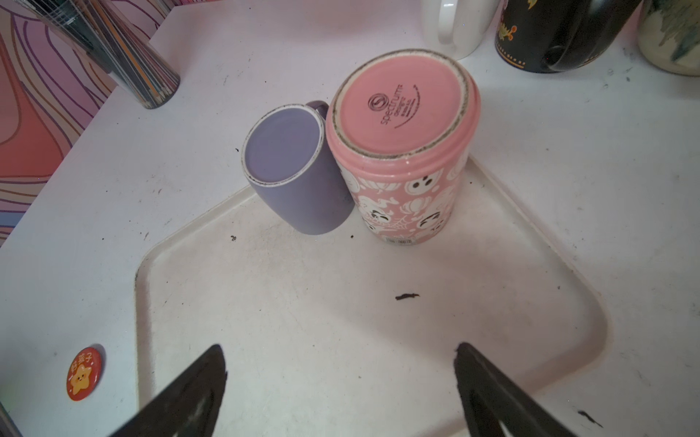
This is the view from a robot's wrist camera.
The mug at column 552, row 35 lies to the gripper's right.
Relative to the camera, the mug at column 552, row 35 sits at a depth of 8.6 inches.
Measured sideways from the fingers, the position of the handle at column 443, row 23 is 3.8 inches to the right.
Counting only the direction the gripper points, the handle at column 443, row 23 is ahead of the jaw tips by 7.7 inches.
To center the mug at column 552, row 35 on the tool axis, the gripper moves 7.8 inches to the right and 4.9 inches up.
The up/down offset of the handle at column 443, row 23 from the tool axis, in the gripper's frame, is 5.2 inches up.
